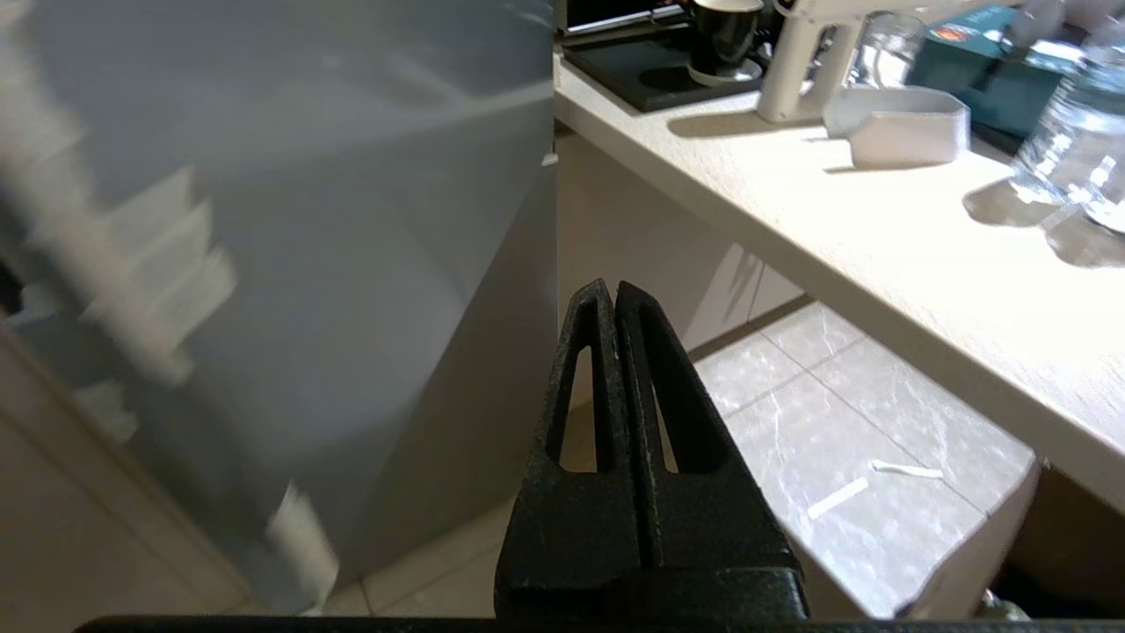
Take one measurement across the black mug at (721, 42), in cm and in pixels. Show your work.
Physical size ≈ 8.4 cm
Endpoints: (692, 42), (754, 42)
Size in pixels = 754 − 692 = 62 px
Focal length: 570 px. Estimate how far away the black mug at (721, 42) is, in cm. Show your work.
Distance = focal length × physical size / size in pixels = 570 × 8.4 / 62 = 77.2 cm
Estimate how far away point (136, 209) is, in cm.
53.7
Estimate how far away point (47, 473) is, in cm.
73.6
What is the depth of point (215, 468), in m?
0.767
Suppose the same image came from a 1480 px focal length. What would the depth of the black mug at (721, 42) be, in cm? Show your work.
Distance = focal length × physical size / size in pixels = 1480 × 8.4 / 62 = 200.5 cm
